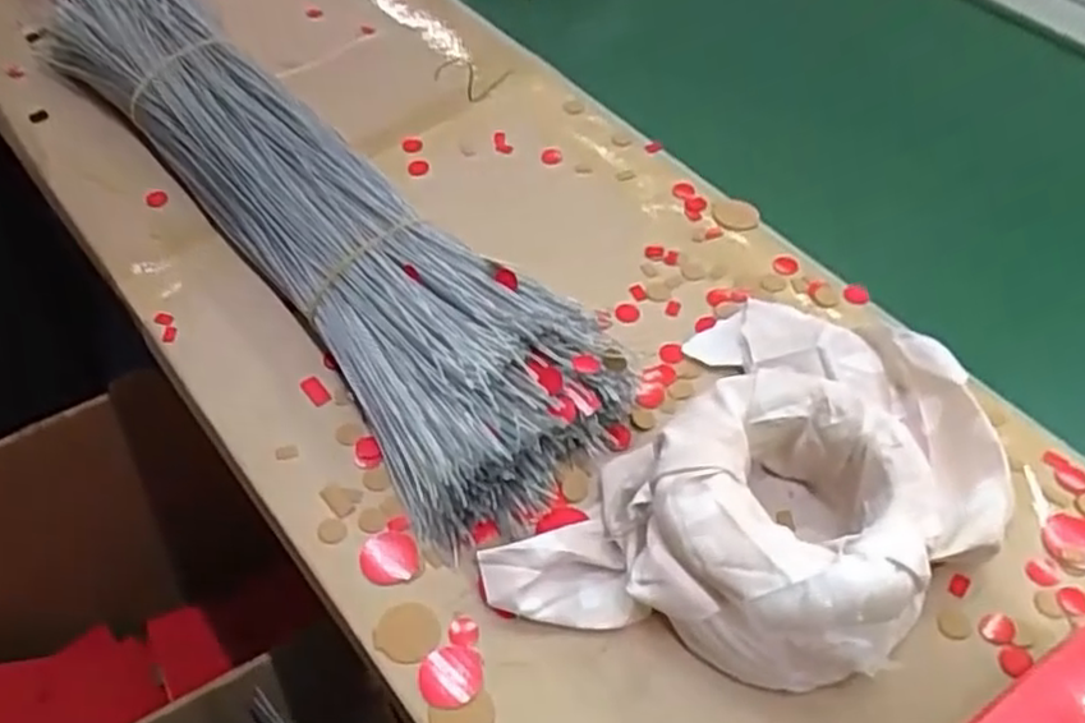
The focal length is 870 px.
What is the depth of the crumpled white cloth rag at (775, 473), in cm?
39.2
